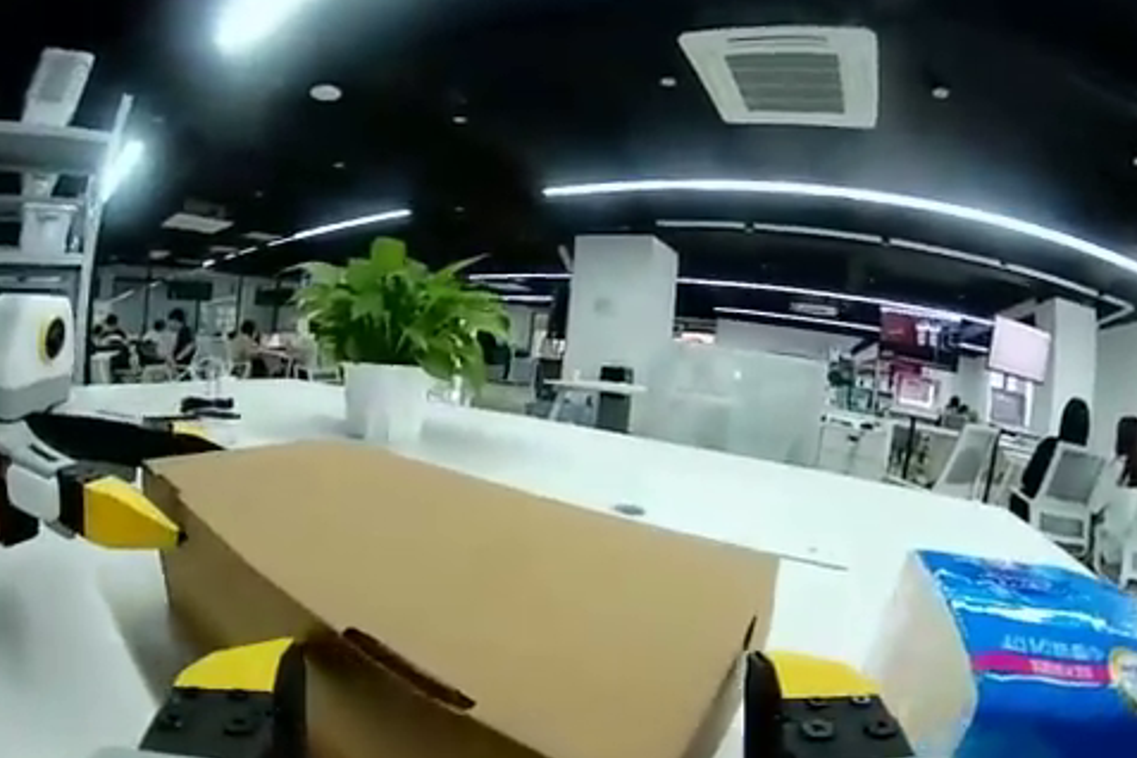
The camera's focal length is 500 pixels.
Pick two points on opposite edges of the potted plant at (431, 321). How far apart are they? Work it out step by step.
Actual size ≈ 28.5 cm
Edge pixels: (336, 362), (492, 296)
Size in the image = √((492 − 336)² + (362 − 296)²) = 169 px
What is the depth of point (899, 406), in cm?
257.0
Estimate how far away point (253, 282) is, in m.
5.11
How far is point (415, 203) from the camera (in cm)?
468.2
